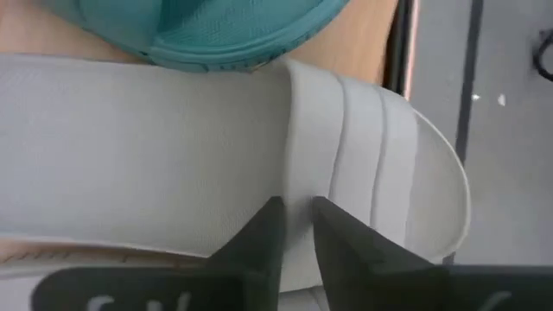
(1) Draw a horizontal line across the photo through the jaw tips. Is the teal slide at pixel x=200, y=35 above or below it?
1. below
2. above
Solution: 2
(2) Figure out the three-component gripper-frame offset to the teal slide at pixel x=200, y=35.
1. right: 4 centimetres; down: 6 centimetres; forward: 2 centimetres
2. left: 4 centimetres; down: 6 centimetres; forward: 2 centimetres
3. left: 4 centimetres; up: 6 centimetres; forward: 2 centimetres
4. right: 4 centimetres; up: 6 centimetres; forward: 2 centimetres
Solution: 3
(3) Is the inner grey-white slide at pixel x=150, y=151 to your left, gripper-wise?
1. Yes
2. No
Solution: 1
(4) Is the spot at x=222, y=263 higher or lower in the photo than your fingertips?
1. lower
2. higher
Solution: 1
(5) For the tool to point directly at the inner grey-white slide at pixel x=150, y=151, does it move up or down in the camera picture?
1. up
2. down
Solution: 1
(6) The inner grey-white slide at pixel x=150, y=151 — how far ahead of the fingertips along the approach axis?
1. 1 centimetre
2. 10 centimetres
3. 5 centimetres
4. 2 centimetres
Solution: 4
